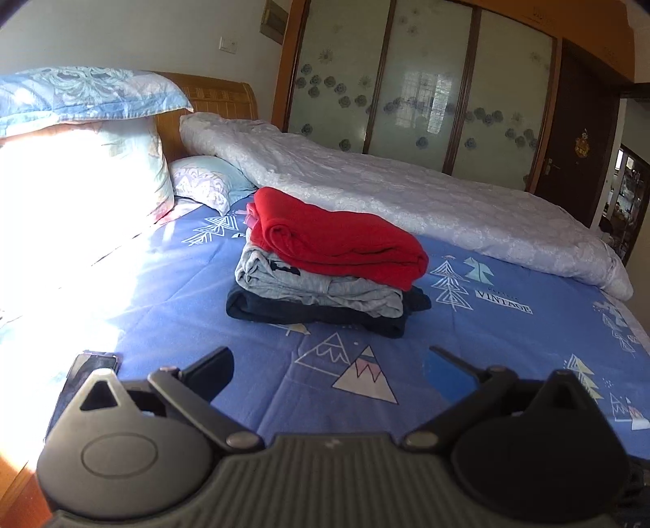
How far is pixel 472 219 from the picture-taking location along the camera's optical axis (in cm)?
94.6

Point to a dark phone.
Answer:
[87, 368]

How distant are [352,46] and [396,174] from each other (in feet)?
3.988

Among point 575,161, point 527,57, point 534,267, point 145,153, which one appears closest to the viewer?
point 145,153

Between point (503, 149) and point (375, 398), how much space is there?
6.976ft

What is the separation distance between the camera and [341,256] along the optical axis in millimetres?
442

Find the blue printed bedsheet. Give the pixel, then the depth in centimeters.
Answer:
(366, 358), 45.4 centimeters

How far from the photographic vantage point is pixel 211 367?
0.122m

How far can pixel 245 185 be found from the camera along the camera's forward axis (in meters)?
1.010

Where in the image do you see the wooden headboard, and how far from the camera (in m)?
(219, 98), 1.256 m

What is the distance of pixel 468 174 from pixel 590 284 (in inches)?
53.19

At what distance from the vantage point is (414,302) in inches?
20.45

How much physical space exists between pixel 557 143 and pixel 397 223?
1.914m

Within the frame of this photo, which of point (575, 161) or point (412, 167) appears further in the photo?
point (575, 161)

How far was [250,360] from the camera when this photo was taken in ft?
1.332

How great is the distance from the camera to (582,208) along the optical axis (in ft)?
6.250

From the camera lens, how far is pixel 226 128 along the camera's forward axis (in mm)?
1101

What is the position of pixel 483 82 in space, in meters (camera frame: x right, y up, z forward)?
(1.039, 1.364, 1.608)

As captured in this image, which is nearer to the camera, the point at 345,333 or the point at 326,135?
the point at 345,333

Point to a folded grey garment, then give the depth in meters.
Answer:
(317, 286), 0.457 meters

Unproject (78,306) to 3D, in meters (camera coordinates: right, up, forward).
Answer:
(-0.454, -0.051, 0.392)

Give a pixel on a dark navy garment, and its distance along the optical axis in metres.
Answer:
[321, 315], 0.489 metres

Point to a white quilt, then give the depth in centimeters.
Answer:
[406,191], 114.7 centimeters
